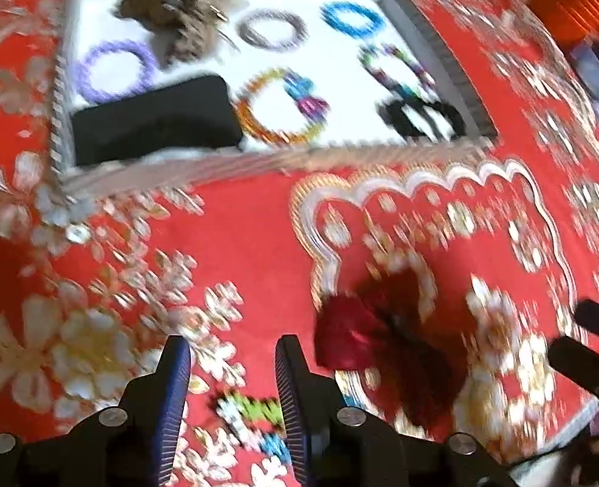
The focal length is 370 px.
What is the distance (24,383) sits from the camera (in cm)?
15.6

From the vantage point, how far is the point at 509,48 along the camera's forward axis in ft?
1.463

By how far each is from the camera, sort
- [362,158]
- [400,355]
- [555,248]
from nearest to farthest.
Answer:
[400,355] < [362,158] < [555,248]

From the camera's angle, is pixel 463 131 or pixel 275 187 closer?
pixel 275 187

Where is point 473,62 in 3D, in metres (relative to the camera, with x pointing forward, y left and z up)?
(0.386, -0.223, 0.218)

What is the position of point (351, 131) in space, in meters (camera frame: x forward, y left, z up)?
(0.275, -0.041, 0.085)

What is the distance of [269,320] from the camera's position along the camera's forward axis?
21.2 centimetres

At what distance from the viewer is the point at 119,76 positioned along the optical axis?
0.238 m

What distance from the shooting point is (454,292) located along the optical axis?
25.7 cm

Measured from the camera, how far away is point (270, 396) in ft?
0.646

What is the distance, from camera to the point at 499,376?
0.809 feet

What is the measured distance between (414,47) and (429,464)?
1.267 feet

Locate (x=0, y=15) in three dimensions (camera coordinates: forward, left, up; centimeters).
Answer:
(23.2, 28.8, 24.0)

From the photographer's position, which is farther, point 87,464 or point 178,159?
point 178,159

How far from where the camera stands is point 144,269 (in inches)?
7.89

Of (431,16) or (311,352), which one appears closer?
(311,352)

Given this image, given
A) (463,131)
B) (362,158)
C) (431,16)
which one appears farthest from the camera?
(431,16)

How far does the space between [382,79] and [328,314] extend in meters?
0.214

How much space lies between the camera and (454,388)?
23.2cm

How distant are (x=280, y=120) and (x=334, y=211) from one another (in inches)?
3.02

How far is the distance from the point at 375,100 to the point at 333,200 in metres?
0.110

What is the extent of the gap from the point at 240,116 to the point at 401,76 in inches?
6.71

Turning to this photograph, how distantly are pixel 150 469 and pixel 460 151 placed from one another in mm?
295
